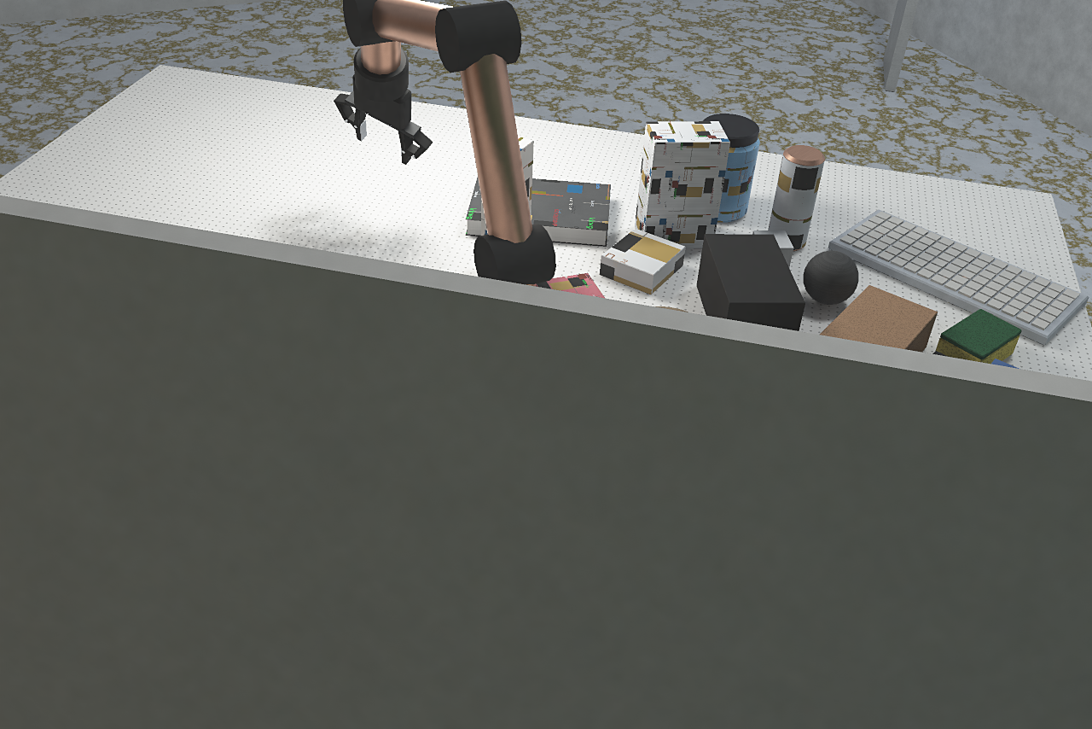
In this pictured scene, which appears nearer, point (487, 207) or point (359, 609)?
point (359, 609)

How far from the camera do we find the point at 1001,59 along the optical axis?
12.518ft

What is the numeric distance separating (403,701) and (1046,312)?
909mm

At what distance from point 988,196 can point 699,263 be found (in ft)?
1.66

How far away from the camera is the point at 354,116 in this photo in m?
1.38

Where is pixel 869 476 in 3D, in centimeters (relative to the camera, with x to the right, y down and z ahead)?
(19.9, 6.9, 65.1)

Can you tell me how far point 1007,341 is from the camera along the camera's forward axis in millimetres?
1223

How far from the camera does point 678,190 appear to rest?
53.60 inches

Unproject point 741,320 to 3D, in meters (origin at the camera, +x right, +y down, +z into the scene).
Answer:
(0.221, -0.050, 1.198)

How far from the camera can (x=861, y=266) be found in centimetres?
140.2

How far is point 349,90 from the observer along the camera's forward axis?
11.636 ft

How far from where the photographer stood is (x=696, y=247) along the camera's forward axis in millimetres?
1418

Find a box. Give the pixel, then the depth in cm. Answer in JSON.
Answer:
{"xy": [748, 281], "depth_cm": 121.9}

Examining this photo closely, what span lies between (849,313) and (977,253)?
30.7 cm

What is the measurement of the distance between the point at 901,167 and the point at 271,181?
2336mm

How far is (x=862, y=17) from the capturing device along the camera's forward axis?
14.283 ft

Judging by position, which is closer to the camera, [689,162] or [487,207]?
[487,207]

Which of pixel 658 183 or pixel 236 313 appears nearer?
pixel 236 313
